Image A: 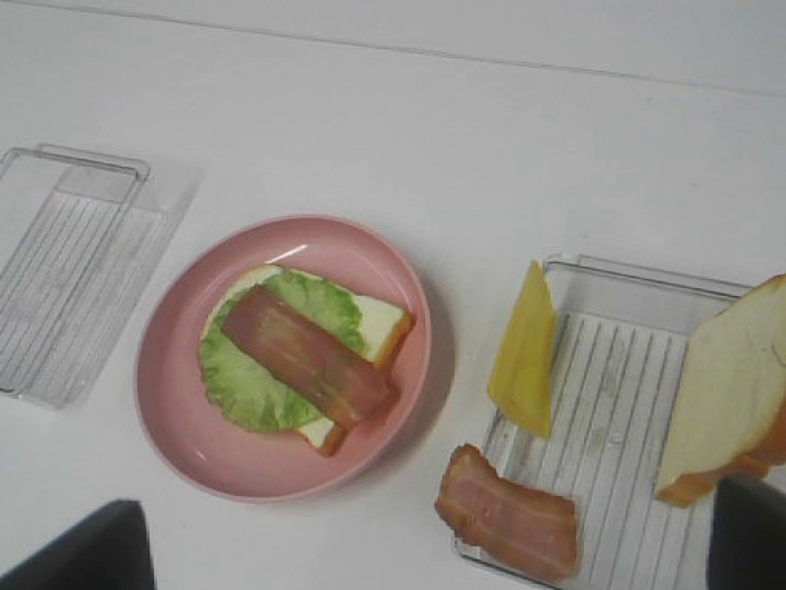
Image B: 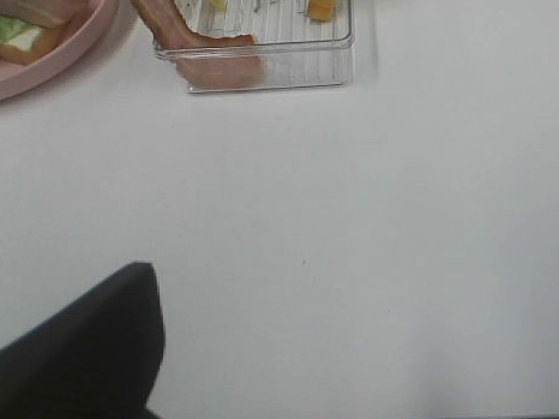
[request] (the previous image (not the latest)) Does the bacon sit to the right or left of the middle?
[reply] Right.
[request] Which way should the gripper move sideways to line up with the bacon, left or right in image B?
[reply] Left.
